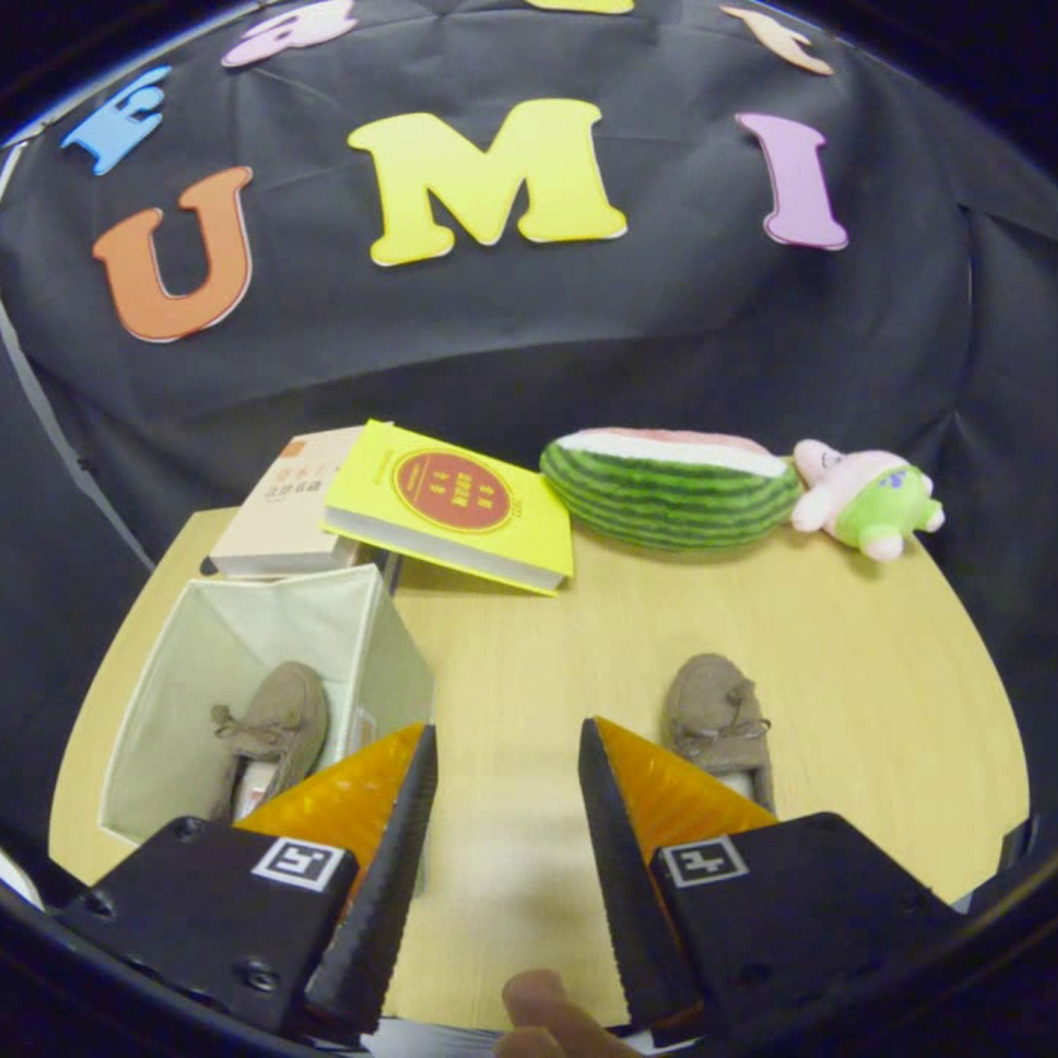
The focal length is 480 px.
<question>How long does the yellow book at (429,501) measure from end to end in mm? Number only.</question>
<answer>262</answer>
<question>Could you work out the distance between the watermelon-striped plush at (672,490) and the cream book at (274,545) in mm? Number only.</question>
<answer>409</answer>
